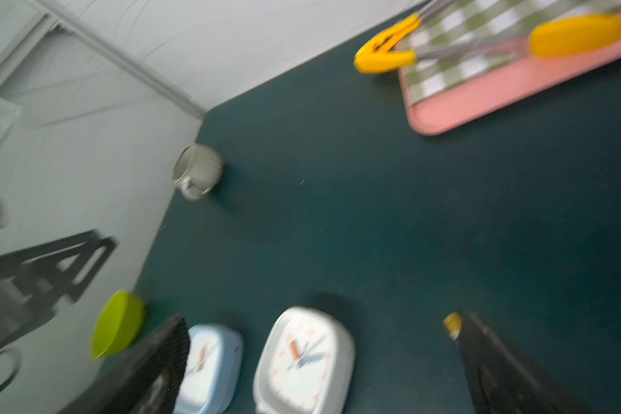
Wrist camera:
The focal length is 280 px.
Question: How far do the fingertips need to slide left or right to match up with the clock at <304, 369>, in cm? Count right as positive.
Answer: -1.3

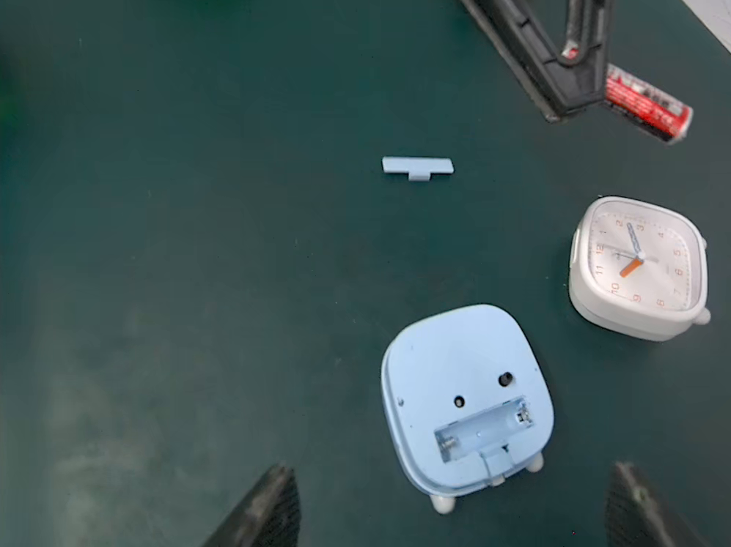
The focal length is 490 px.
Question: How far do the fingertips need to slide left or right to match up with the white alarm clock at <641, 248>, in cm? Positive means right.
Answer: 15.2

